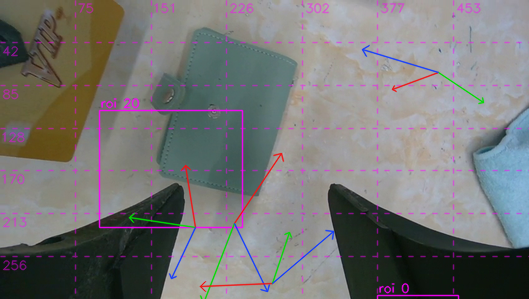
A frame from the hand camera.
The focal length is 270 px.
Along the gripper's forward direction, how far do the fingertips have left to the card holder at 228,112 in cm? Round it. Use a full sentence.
The along-axis distance from the fingertips to the card holder at 228,112 works out to 6 cm.

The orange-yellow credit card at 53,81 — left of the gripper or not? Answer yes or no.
yes

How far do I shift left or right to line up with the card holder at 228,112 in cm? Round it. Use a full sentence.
In the left-right direction, the card holder at 228,112 is displaced from the claw by 2 cm left.

